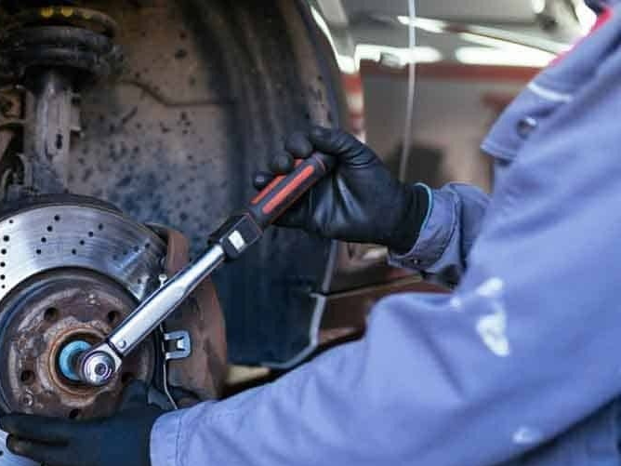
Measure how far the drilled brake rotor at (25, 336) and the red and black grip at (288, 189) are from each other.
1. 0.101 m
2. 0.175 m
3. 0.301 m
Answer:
3. 0.301 m
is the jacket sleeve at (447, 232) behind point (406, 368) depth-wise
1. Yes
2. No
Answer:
1. Yes
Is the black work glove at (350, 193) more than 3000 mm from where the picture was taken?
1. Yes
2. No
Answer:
2. No
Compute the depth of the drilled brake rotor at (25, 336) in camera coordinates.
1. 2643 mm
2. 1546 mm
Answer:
2. 1546 mm
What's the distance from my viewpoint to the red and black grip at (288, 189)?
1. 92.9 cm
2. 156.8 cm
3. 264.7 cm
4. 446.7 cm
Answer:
2. 156.8 cm
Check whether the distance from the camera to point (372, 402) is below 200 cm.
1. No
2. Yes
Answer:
2. Yes
